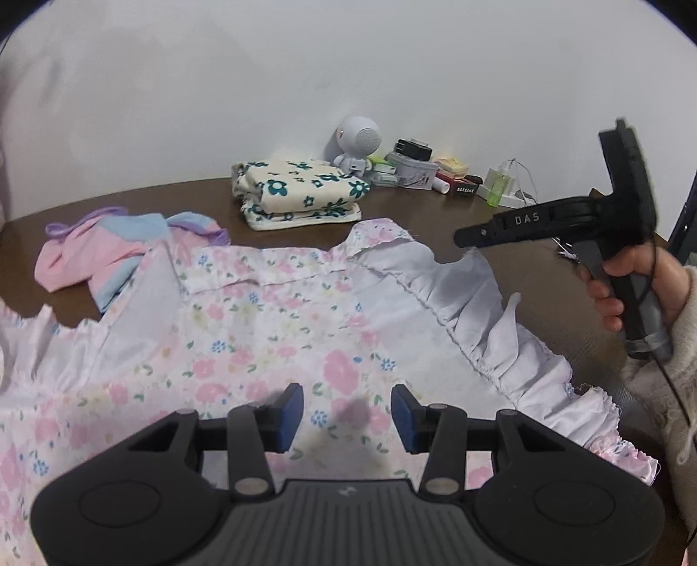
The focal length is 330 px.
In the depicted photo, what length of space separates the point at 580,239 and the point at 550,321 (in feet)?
0.576

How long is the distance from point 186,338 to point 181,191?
12.76 inches

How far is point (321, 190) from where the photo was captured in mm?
374

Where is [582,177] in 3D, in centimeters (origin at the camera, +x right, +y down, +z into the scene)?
(104.8, -61.9, 107.5)

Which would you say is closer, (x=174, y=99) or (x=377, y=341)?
(x=377, y=341)

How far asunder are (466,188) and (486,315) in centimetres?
56.5

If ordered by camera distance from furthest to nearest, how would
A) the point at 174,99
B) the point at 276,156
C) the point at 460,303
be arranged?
1. the point at 276,156
2. the point at 174,99
3. the point at 460,303

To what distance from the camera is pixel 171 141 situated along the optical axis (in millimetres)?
409

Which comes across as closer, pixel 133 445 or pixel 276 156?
pixel 133 445

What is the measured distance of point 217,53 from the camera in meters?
0.349

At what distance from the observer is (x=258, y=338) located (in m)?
0.216

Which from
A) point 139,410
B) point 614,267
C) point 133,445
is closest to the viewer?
point 133,445

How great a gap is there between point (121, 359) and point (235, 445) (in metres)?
0.157

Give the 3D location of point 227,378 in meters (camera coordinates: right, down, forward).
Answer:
(-0.075, 0.039, 0.189)

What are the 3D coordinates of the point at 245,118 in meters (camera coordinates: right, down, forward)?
(-0.174, -0.333, 0.454)

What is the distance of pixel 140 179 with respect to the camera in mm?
416

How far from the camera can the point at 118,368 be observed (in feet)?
0.560

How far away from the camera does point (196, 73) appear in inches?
14.00

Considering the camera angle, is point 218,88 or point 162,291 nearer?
point 162,291

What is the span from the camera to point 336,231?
39.2 cm

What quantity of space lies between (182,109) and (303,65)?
0.727ft

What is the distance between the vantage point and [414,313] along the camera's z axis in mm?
282

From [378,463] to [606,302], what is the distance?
22.1cm
